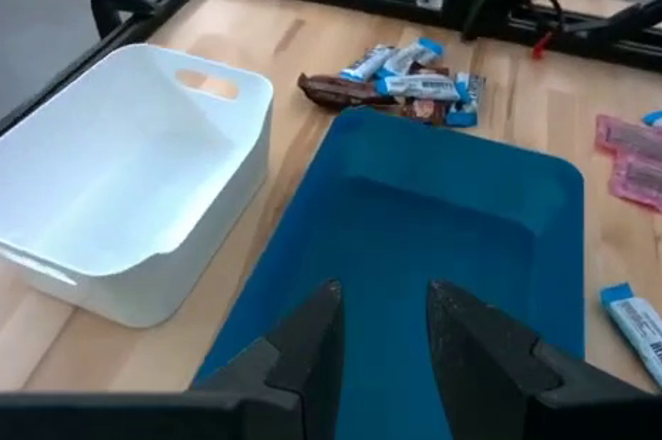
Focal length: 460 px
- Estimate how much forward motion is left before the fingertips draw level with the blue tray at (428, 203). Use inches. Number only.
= 10.6
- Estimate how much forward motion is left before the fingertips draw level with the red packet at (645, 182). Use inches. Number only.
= 12.1
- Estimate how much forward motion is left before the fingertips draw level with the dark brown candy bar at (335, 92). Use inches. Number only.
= 14.1
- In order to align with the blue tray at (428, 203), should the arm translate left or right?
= right
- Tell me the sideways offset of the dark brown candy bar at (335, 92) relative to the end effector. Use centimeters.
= 2.0 left
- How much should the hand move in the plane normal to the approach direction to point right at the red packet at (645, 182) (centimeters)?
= 26.3 right, then 5.7 down
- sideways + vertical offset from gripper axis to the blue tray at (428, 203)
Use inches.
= 2.3 right, then 2.6 down
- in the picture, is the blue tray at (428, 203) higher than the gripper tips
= yes
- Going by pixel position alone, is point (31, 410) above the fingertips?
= no
